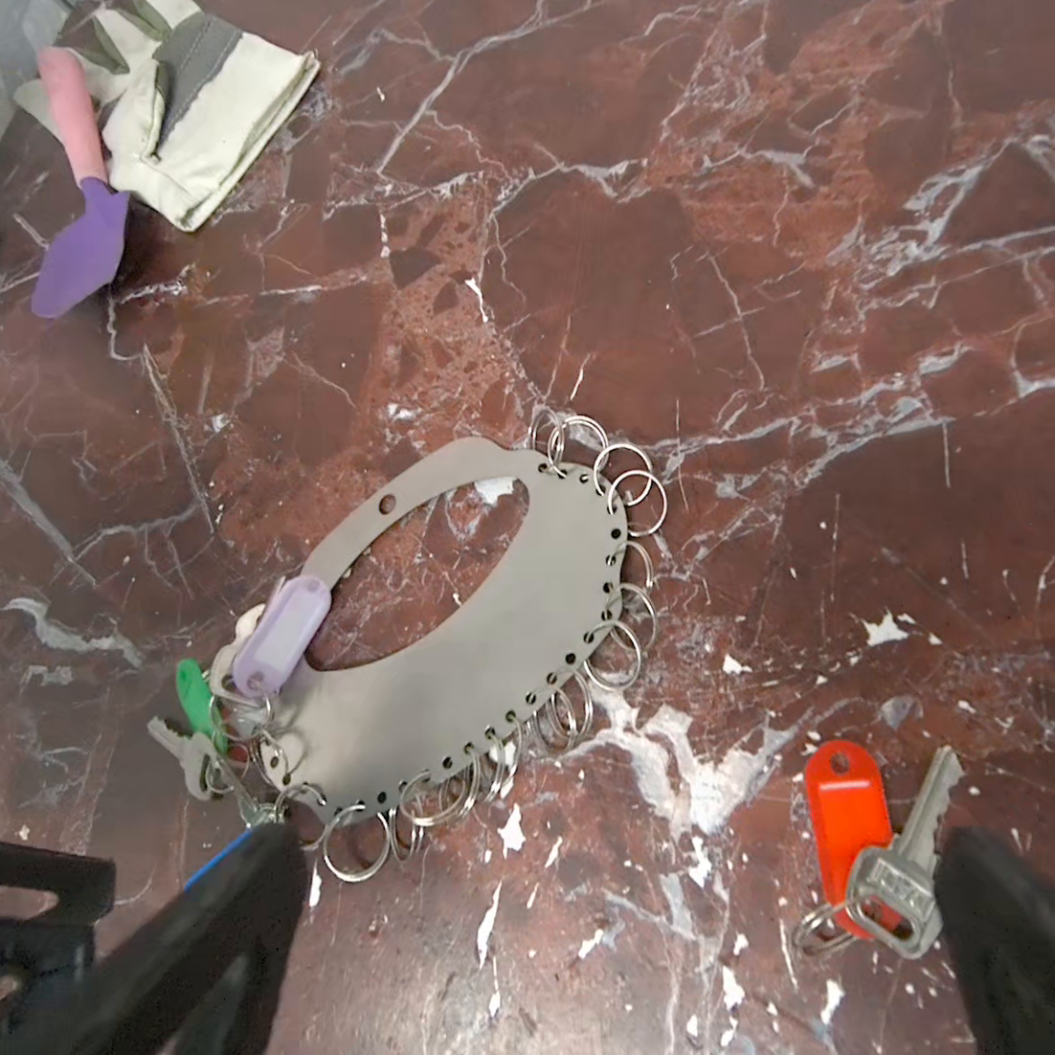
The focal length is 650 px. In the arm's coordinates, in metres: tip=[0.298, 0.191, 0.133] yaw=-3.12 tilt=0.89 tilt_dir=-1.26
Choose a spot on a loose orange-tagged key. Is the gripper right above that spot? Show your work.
Loose orange-tagged key: pixel (845, 828)
Going straight down, the gripper lands at: (736, 802)
Offset right in the image: about 0.033 m
Offset up in the image: about -0.007 m
Image right, in the arm's axes = (cos(yaw), sin(yaw)) = (cos(-3.12), sin(-3.12)) = (-1.000, -0.022)
Image up, in the arm's axes = (-sin(yaw), cos(yaw)) = (0.022, -1.000)
Move = offset right * image right + offset up * image up = 0.033 * (-1.000, -0.022) + (-0.007) * (0.022, -1.000) = (-0.033, 0.006) m
Goal = tip + move = (0.298, 0.191) + (-0.033, 0.006) = (0.265, 0.197) m
Length of the move = sqrt((-0.033)^2 + 0.006^2) = 0.034 m
Lined up (within 0.02 m)? 0.034 >= 0.02, so no
